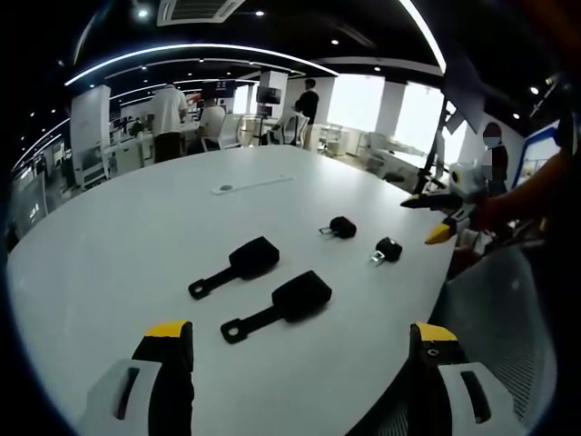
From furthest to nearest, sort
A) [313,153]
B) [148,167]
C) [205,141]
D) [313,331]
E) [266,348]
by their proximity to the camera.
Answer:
1. [205,141]
2. [313,153]
3. [148,167]
4. [313,331]
5. [266,348]

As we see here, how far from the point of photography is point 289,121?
2538 mm

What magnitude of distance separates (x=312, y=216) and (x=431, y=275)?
0.317 metres

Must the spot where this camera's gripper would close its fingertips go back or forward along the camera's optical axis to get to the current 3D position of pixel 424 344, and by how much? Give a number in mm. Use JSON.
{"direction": "back", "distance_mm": 46}

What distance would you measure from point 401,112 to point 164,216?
16.283ft

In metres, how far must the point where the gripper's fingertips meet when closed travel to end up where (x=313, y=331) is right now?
0.138

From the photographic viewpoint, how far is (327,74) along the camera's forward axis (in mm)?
4157

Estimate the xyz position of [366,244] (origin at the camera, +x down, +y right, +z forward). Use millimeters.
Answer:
(27, 146, 405)

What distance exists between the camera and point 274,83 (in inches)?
171.67

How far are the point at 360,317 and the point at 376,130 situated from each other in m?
4.974

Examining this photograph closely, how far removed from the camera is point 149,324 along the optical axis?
0.186 meters

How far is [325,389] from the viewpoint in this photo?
167 millimetres

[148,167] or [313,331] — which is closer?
[313,331]

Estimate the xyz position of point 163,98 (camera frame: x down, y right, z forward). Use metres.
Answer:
(-1.650, -1.677, 1.480)

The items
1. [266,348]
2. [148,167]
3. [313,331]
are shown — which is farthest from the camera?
[148,167]

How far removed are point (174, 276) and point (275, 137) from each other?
2.863 m

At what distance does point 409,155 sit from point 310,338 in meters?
3.283

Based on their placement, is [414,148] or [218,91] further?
[414,148]

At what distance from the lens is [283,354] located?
201 millimetres

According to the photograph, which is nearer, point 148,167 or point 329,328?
point 329,328

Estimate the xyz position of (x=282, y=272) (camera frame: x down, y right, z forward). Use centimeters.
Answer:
(6.5, -2.8, 31.3)

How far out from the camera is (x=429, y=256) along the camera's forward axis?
0.399 meters

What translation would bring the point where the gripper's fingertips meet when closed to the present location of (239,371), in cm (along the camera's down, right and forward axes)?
(10.3, -7.4, 5.7)

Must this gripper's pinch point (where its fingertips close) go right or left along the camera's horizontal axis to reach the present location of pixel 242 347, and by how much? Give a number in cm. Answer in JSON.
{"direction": "left", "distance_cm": 7.4}

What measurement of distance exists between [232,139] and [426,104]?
165.37 inches

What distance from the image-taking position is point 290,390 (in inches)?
6.44

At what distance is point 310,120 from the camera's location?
2.950 metres
